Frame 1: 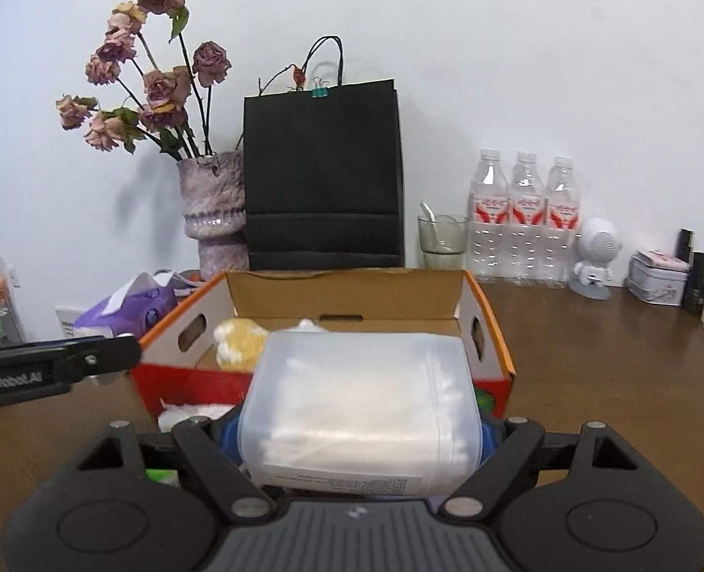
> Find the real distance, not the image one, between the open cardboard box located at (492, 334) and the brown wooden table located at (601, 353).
19.7 cm
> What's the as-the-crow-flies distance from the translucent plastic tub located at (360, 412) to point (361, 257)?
45.8 cm
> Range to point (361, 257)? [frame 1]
55.1 cm
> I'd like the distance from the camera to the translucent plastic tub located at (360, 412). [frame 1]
9.9 cm
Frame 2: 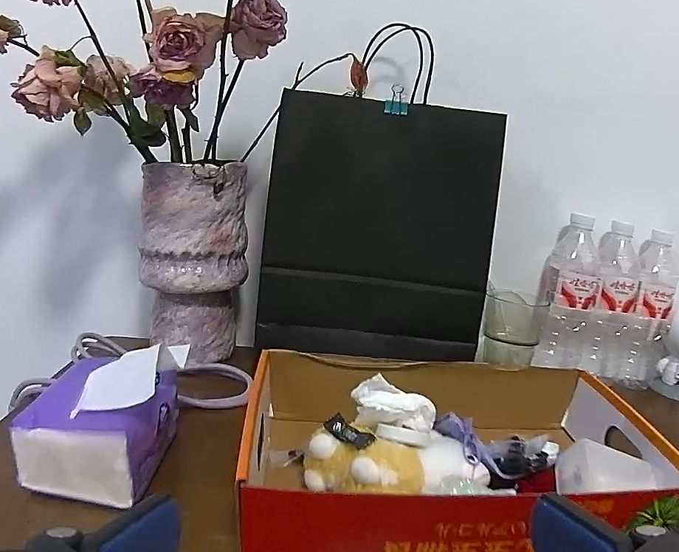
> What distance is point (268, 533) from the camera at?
28.9 cm
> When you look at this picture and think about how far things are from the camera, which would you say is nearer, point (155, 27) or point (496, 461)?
Point (496, 461)
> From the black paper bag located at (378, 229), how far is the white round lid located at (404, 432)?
27.4 cm
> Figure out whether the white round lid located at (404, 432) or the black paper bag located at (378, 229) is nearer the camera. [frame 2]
The white round lid
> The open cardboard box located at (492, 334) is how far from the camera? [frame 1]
29.6 cm
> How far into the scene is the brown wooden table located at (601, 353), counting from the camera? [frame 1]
36.0 cm
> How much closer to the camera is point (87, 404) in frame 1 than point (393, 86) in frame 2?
35.3 cm
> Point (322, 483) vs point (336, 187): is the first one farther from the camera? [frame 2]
No
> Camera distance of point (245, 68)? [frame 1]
58.5 cm
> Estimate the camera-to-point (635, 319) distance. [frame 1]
43.3 cm
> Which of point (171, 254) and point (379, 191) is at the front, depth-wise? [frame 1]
Point (379, 191)
